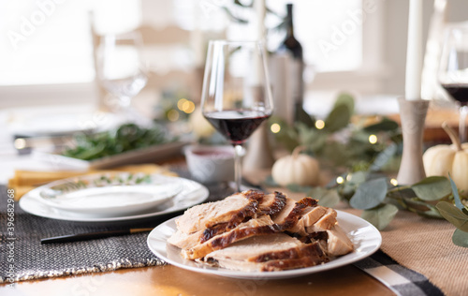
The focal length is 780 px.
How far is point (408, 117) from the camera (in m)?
1.133
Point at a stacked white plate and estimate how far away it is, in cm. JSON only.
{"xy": [113, 197], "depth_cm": 117.9}
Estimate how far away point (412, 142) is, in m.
1.143
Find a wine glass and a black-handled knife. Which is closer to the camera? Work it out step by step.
Wine glass: at (237, 93), depth ≈ 123.5 cm
Black-handled knife: at (91, 235), depth ≈ 107.1 cm
Depths: 107.1 < 123.5
Closer to the camera: black-handled knife
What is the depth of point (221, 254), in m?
0.906
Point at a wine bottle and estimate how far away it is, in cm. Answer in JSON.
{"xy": [295, 68], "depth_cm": 162.2}
